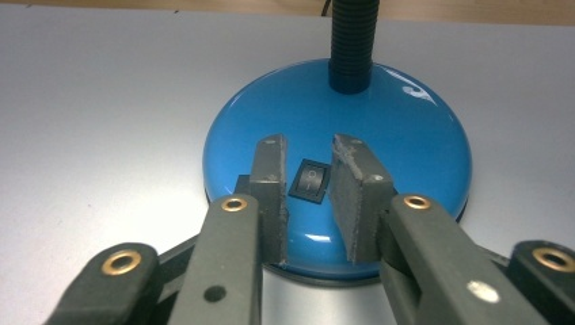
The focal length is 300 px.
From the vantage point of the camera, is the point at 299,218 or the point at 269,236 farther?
the point at 299,218

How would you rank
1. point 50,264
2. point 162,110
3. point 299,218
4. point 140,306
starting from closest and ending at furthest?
point 140,306, point 299,218, point 50,264, point 162,110

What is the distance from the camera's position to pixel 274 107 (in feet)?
0.548

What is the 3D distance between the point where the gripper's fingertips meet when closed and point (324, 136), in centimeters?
4.5

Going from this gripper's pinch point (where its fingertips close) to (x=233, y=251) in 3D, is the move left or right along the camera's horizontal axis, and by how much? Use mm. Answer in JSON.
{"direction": "left", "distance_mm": 19}

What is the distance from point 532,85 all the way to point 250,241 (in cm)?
23.3

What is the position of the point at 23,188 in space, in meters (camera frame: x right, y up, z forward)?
(-0.161, -0.016, 0.179)

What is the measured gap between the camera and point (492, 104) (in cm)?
19.1

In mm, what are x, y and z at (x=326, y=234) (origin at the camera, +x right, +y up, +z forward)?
(16, -30, 122)

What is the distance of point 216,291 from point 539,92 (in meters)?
0.240

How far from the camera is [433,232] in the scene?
0.062m

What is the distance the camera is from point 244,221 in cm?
6.7

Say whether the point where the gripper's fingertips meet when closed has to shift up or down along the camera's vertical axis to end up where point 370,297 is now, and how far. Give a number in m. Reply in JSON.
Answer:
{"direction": "down", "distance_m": 0.052}

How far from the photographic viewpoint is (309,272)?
12.6 centimetres

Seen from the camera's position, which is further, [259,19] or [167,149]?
[259,19]

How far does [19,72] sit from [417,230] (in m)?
0.349

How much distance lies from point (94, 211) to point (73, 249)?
0.022 metres

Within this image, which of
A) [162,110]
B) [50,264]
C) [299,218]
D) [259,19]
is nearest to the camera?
[299,218]

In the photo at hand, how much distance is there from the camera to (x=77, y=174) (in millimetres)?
183

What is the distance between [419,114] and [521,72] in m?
0.116

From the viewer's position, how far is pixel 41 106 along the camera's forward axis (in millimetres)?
230

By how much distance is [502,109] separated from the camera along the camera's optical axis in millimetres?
188

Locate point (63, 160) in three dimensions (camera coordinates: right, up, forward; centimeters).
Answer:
(-14.6, 0.1, 19.1)

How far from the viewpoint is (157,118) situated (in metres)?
0.210

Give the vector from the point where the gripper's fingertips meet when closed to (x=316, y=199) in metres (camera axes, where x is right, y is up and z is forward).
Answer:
(0.004, -0.010, 0.017)
